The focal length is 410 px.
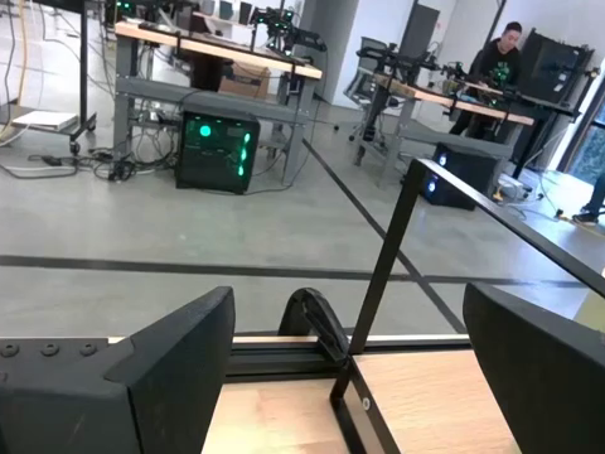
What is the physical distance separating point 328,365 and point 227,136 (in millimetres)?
2293

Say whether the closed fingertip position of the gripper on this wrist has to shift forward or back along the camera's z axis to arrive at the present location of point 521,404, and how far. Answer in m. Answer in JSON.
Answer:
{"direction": "back", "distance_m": 0.029}

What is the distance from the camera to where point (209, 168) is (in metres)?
2.516

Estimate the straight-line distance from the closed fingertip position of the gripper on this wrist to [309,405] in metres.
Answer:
0.198

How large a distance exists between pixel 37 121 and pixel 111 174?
2.157ft

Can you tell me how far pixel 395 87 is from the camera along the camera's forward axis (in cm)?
329.0

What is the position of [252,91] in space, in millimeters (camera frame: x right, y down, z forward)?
(-350, -957, 2896)

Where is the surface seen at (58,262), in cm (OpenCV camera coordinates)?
(-96.7, 14.3, 162.6)

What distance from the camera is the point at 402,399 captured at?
0.251 meters

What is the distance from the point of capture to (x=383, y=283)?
0.826 feet

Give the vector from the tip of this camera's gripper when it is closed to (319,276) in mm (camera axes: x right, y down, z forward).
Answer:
(72, 221, 1872)

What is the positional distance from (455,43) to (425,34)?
1534mm

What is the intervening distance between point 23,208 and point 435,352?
83.73 inches

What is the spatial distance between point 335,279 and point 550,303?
1.306 metres

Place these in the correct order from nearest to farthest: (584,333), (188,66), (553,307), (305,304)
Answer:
(584,333), (305,304), (553,307), (188,66)

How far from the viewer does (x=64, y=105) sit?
9.696 ft

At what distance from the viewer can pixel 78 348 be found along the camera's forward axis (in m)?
0.252

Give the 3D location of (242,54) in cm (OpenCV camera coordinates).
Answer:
(-34.6, -99.8, 237.7)

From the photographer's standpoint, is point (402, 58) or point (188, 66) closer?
point (188, 66)

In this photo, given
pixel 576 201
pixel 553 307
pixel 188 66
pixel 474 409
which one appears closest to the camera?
pixel 474 409

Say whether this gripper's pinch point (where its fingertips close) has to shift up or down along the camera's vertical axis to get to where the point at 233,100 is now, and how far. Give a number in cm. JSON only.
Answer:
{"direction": "up", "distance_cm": 78.3}

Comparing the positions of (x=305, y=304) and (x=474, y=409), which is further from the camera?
(x=305, y=304)

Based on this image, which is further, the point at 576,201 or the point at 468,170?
the point at 576,201

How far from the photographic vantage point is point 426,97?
9.930ft

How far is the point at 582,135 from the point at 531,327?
18.589 feet

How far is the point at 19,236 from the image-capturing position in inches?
67.42

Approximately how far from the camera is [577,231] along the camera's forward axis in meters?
3.502
